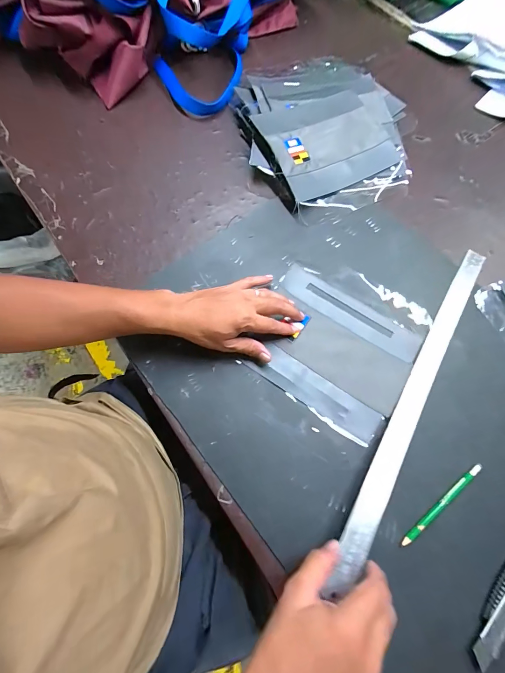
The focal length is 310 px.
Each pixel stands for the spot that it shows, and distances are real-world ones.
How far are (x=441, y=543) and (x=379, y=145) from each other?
60.6 cm

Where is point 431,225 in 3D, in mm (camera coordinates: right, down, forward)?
(303, -188, 518)

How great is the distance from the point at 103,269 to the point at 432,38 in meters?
0.84

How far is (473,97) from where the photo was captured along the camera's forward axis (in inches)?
24.87

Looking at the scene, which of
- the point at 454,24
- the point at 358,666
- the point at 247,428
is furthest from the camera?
the point at 454,24

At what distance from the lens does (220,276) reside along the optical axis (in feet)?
1.55

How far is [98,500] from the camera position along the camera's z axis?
0.26 m

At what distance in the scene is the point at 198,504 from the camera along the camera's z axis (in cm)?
42.5

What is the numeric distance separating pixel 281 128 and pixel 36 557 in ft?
2.09

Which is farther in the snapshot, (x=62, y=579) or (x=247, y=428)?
(x=247, y=428)

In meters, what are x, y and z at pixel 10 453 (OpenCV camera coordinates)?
(-0.208, 0.101, 0.263)

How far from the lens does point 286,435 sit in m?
0.39

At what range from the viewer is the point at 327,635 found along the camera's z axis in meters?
0.24

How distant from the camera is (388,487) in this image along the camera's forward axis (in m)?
0.35

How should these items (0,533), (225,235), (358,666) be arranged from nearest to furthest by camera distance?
(0,533) < (358,666) < (225,235)

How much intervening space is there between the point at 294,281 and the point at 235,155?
11.17 inches

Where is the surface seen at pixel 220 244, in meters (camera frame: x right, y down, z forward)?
(-0.051, -0.148, 0.493)

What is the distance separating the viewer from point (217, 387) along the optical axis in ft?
1.36

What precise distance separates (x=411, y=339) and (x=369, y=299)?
3.22 inches

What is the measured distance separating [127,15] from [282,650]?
3.037ft

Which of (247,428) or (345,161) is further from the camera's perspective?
(345,161)

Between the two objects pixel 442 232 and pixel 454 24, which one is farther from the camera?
pixel 454 24

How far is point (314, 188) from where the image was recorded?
0.51m
